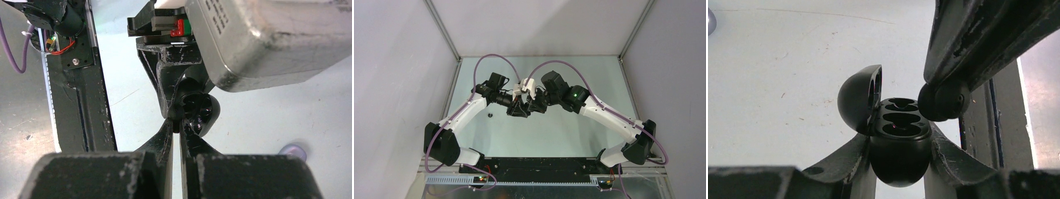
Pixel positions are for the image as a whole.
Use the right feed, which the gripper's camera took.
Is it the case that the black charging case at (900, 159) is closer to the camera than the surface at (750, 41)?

Yes

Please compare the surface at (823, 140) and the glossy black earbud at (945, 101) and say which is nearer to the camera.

Closer: the glossy black earbud at (945, 101)

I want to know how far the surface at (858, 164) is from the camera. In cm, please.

8.3 cm.

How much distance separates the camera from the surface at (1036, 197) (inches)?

Somewhere near 1.2 in.

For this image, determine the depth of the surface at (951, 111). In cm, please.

9.6 cm.

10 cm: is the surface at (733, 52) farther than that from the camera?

Yes

